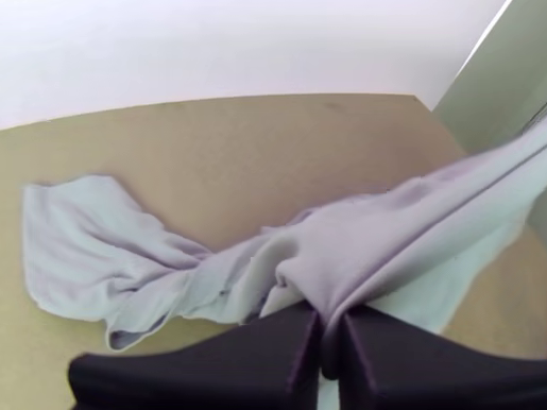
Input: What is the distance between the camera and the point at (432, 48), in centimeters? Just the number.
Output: 79.4
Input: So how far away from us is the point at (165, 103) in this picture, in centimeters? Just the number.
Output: 54.1
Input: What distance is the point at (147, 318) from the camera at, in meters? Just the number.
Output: 0.322
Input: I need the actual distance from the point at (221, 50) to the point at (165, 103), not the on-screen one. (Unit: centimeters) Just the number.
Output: 11.9
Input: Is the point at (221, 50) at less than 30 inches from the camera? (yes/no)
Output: Yes
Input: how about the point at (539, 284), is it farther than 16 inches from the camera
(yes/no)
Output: Yes
